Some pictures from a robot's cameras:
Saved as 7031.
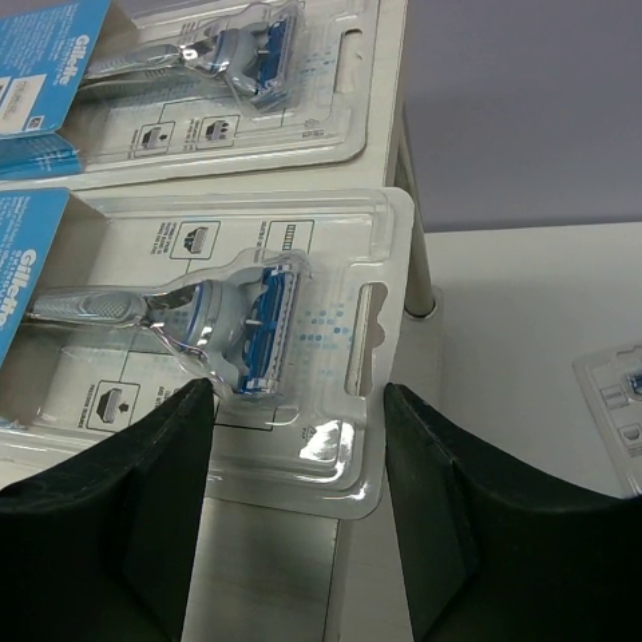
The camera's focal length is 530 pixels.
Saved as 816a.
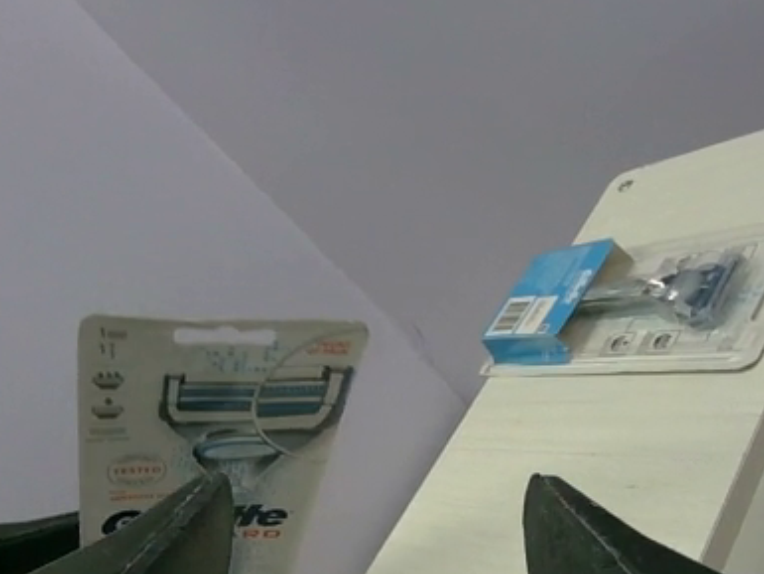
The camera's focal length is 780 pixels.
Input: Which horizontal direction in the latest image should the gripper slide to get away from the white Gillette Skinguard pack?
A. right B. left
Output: A.
